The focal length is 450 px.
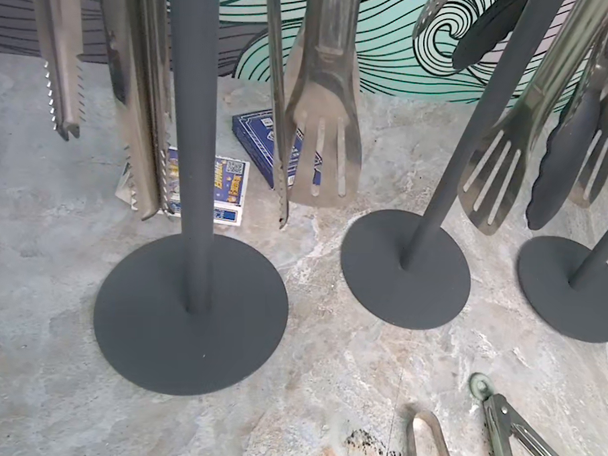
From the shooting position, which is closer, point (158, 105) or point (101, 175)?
point (158, 105)

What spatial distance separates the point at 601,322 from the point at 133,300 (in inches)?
18.54

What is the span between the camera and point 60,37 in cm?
21.4

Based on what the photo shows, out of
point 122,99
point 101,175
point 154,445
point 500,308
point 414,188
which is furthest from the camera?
point 414,188

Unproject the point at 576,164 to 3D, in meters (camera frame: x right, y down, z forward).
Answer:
(0.176, -0.040, 0.260)

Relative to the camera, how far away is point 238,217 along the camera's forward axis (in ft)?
1.499

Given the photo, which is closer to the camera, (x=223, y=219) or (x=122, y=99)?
(x=122, y=99)

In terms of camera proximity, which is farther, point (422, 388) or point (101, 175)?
point (101, 175)

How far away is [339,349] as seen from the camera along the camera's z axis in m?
0.398

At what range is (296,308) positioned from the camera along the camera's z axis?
16.46 inches

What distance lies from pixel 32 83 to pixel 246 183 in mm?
218

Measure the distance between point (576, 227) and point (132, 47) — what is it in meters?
0.552

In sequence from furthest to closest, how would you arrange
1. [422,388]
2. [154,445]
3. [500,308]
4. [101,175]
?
[101,175] → [500,308] → [422,388] → [154,445]

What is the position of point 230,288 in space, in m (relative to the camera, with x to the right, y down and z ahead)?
(-0.057, 0.050, 0.420)

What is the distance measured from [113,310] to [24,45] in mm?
328

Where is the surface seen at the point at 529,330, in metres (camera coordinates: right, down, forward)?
(0.238, 0.103, 0.431)

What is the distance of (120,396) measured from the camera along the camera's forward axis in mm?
361

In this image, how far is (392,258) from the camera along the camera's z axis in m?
0.463

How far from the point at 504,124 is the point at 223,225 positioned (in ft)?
0.971

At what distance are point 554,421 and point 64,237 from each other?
45.2 centimetres

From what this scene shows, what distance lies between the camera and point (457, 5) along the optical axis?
1.912 feet

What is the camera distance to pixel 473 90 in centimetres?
67.1

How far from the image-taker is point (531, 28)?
10.20 inches
